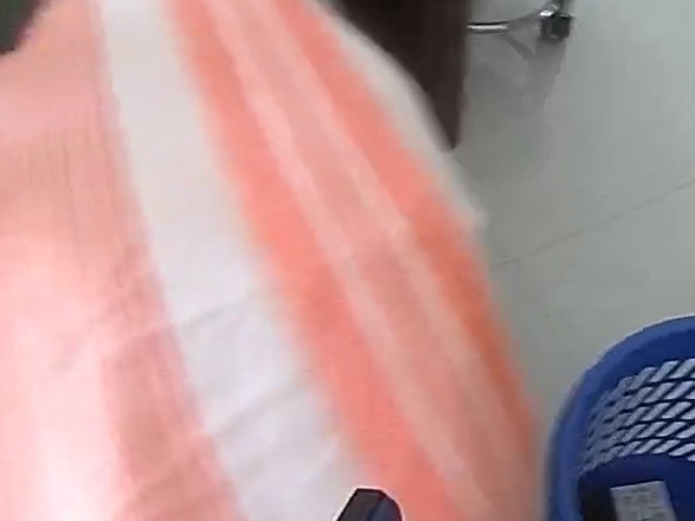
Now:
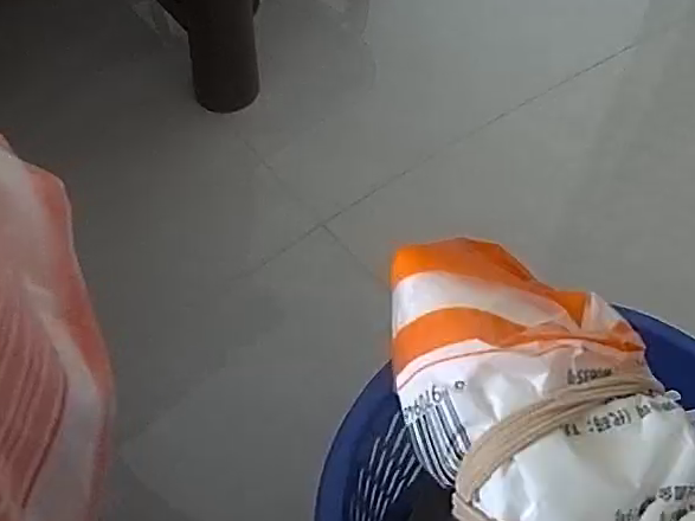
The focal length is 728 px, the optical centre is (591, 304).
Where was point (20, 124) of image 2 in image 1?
hidden
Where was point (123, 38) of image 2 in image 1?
hidden
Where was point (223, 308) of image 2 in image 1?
hidden
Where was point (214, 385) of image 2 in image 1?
hidden
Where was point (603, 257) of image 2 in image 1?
out of view
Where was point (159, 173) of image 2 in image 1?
hidden
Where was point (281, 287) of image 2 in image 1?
hidden
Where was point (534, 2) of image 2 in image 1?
out of view
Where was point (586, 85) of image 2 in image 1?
out of view
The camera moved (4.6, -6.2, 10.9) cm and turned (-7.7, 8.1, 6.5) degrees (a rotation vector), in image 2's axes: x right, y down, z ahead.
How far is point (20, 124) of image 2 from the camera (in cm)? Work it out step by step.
Match in image 1: hidden, so can't triangulate
Depth ≈ 58.7 cm
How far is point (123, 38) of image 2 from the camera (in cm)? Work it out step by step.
Match in image 1: hidden, so can't triangulate
Depth ≈ 69.1 cm
